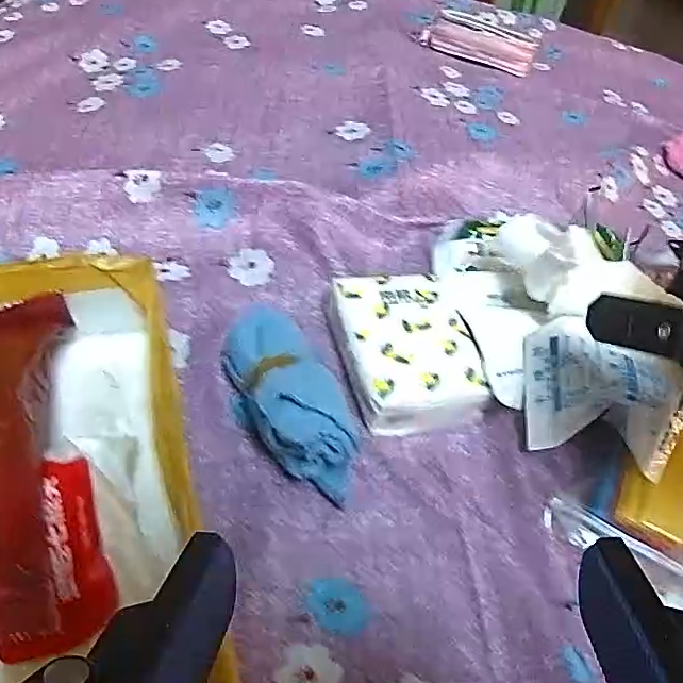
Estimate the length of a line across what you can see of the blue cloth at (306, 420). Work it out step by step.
Physical size: about 7.4 cm
Edges: (233, 326), (348, 474)
Size in pixels = sqrt((348 - 233)^2 + (474 - 326)^2) = 187 px
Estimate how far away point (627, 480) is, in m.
0.260
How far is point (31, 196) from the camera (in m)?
0.282
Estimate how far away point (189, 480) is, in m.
0.187
